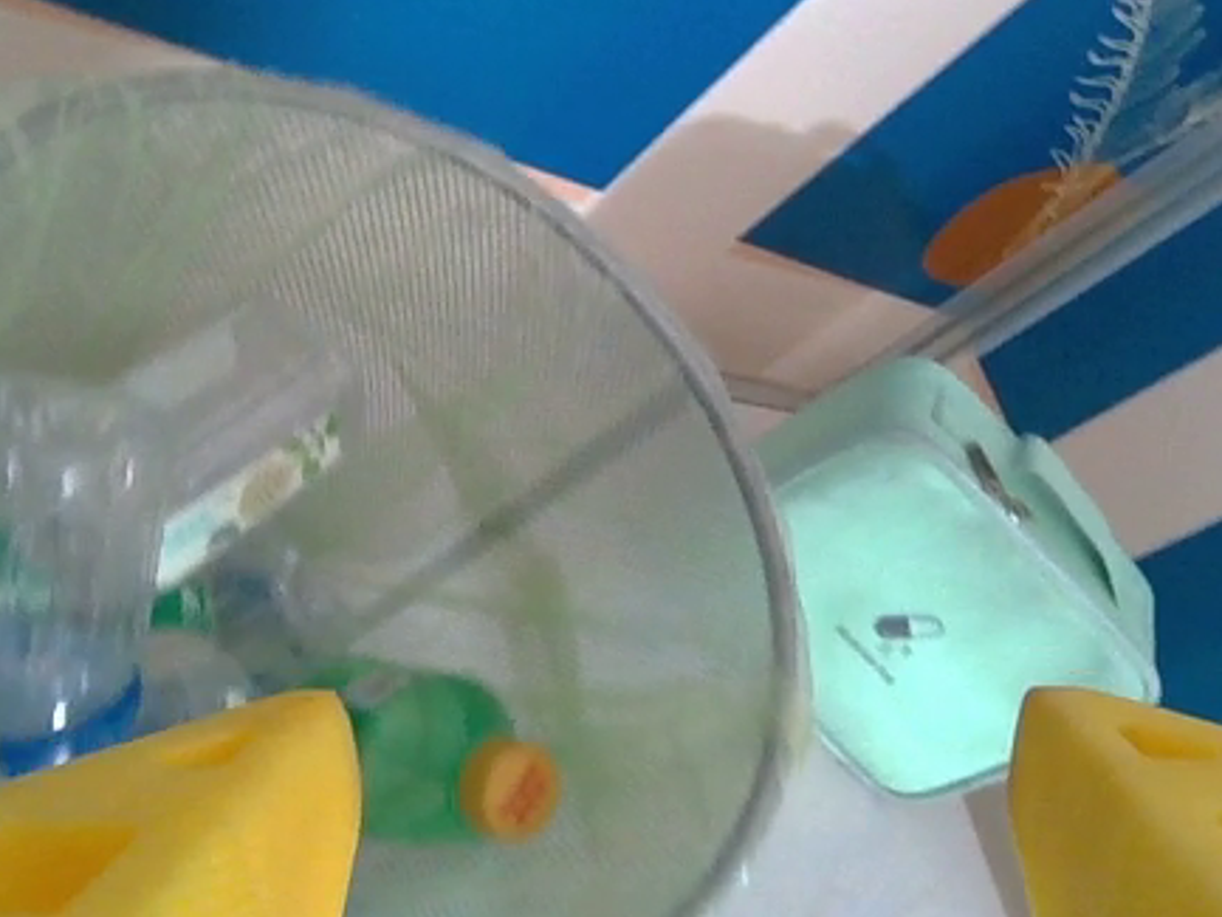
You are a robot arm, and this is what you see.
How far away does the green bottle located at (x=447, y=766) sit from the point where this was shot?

37.4 centimetres.

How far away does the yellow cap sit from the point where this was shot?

34.1 centimetres.

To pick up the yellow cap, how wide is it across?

3.1 centimetres.

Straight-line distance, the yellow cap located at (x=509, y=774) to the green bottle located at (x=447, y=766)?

4.3 centimetres.

